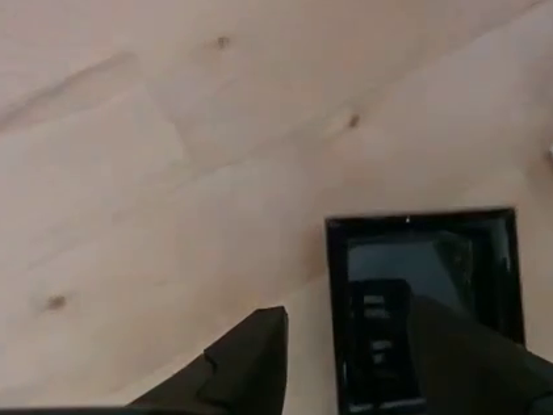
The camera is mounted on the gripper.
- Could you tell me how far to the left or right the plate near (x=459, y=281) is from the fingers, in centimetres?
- 4 centimeters to the right
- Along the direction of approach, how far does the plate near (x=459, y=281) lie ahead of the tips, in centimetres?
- 3 centimeters
